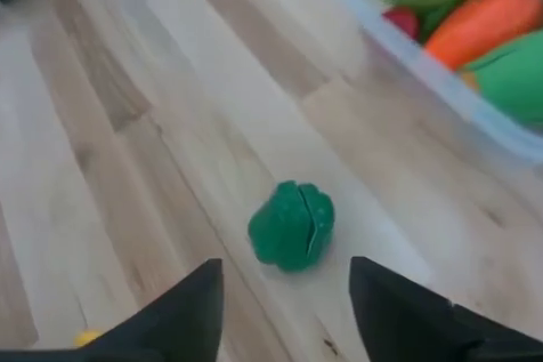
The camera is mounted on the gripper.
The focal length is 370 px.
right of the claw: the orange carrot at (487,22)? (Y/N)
Y

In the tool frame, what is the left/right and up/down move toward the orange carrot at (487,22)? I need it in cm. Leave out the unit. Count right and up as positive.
(12.0, 8.1)

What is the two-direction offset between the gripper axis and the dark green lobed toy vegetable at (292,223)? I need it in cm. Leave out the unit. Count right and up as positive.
(1.0, -2.0)

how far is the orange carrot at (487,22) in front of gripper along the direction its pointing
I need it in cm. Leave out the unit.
13.3

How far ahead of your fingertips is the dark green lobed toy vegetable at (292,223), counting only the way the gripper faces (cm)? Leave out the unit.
8.4

